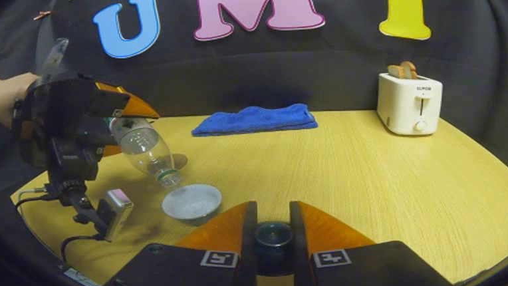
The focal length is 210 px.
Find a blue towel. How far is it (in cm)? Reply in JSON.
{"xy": [257, 120], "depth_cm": 59.8}
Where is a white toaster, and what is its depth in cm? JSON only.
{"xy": [407, 96], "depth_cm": 38.8}
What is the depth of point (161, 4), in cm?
50.1
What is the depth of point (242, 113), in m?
0.66
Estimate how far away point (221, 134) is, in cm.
57.4
